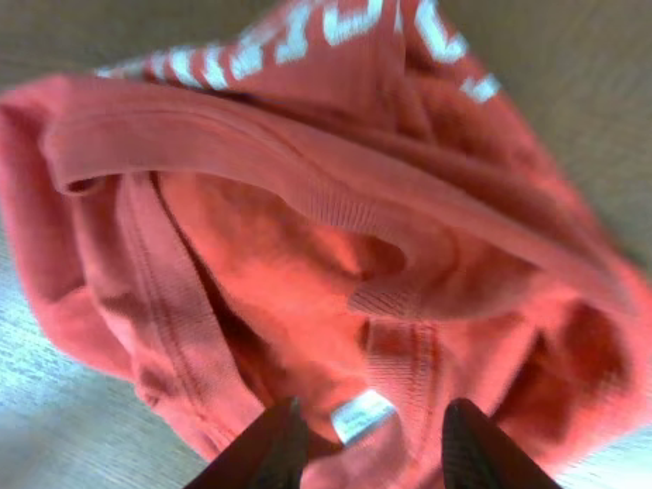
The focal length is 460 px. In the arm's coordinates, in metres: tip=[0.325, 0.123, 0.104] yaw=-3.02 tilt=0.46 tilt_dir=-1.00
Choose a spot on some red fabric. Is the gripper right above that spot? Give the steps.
Red fabric: at (311, 233)
Where the gripper would land: (407, 357)
Gap right in the picture ≈ -0.033 m
Gap up in the picture ≈ 0.039 m
Picture right, in the arm's axes = (cos(yaw), sin(yaw)) = (cos(-3.02), sin(-3.02)) = (-0.993, -0.121)
Picture up, in the arm's axes = (-sin(yaw), cos(yaw)) = (0.121, -0.993)
Move = gap right · picture right + gap up · picture up = -0.033 · (-0.993, -0.121) + 0.039 · (0.121, -0.993) = (0.037, -0.035) m
New position = tip + move = (0.325, 0.123) + (0.037, -0.035) = (0.362, 0.088) m
Distance to move = √(0.037² + (-0.035)²) = 0.051 m
Lined up (within 0.02 m)? 0.051 ≥ 0.02, so no
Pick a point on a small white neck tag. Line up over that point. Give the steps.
Small white neck tag: at (362, 415)
Where the gripper would land: (407, 357)
Gap right in the picture ≈ -0.018 m
Gap up in the picture ≈ -0.026 m
Picture right, in the arm's axes = (cos(yaw), sin(yaw)) = (cos(-3.02), sin(-3.02)) = (-0.993, -0.121)
Picture up, in the arm's axes = (-sin(yaw), cos(yaw)) = (0.121, -0.993)
Move = gap right · picture right + gap up · picture up = -0.018 · (-0.993, -0.121) + (-0.026) · (0.121, -0.993) = (0.015, 0.028) m
New position = tip + move = (0.325, 0.123) + (0.015, 0.028) = (0.340, 0.151) m
Distance to move = √(0.015² + 0.028²) = 0.032 m
Lined up before the move (within 0.02 m)? 0.032 ≥ 0.02, so no
